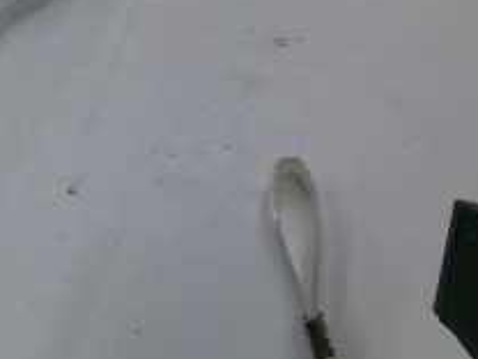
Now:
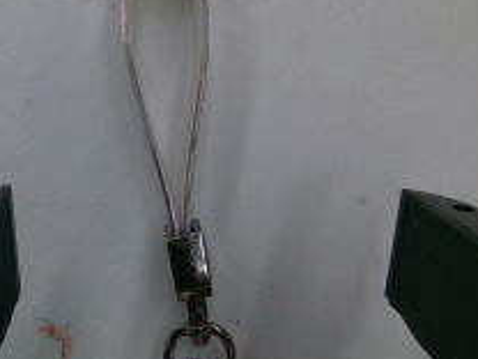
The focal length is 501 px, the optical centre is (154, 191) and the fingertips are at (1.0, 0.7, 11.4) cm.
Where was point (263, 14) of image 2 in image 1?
[352, 200]
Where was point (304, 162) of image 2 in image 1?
[388, 281]
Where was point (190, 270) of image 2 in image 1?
[320, 338]
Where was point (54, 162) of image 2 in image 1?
[235, 285]
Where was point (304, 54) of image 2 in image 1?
[379, 219]
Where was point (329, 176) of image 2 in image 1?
[406, 290]
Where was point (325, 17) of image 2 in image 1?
[389, 199]
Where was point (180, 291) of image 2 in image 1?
[316, 356]
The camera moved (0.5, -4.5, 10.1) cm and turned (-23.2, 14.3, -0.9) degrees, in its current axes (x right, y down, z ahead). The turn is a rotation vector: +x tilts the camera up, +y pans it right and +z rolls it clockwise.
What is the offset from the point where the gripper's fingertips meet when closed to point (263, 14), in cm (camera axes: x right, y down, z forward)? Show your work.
Same point in image 1: (352, 200)
Lens distortion: small
With the camera's turn undone = (352, 200) rotated by (23.2, -14.3, 0.9) degrees = (227, -5)
Shift in x = 227 − 263 = -36 px
Pixels from centre = 227 − 154 = 73 px
Depth = (focal length × move right − pixels from centre × move ahead) / shift = (501 × 0.5 − 73 × 10.1) / (-36) = (250.5 − 737.3) / (-36) = -486.8 / (-36) = 13.5 cm
Right of the camera = (x − centre x) × depth / focal length = (263 − 154) × 13.5 / 501 = 2.9 cm
Down from the camera = (y − centre y) × depth / focal length = (14 − 191) × 13.5 / 501 = -4.8 cm
From the fingertips = (right, down, depth) − fingertips = (2.9, -4.8, 13.5) − (1.0, 0.7, 11.4) = (1.9, -5.5, 2.1) cm
If I closed now, would that point be between the fingertips? no
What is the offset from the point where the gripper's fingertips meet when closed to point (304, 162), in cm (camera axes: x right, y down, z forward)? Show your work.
Same point in image 1: (388, 281)
Lens distortion: small
With the camera's turn undone = (388, 281) rotated by (23.2, -14.3, 0.9) degrees = (249, 78)
Shift in y = 78 − 162 = -84 px
Pixels from centre = 78 − 191 = -113 px
Depth = (focal length × move down − pixels from centre × move ahead) / shift = (501 × (-4.5) − (-113) × 10.1) / (-84) = (-2254.5 − (-1141.3)) / (-84) = -1113.2 / (-84) = 13.3 cm
Right of the camera = (x − centre x) × depth / focal length = (304 − 154) × 13.3 / 501 = 4.0 cm
Down from the camera = (y − centre y) × depth / focal length = (162 − 191) × 13.3 / 501 = -0.8 cm
From the fingertips = (right, down, depth) − fingertips = (4.0, -0.8, 13.3) − (1.0, 0.7, 11.4) = (3.0, -1.5, 1.9) cm
If I closed now, would that point be between the fingertips? no
